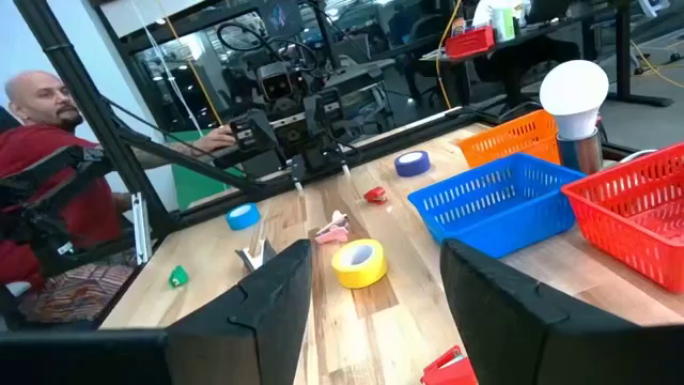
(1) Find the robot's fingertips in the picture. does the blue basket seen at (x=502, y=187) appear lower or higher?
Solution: Higher
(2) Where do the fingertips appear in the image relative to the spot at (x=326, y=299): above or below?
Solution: Above
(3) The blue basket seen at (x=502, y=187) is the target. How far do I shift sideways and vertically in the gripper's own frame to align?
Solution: Right: 7.2 in / down: 3.5 in
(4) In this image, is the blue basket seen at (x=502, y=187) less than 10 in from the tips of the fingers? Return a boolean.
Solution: False
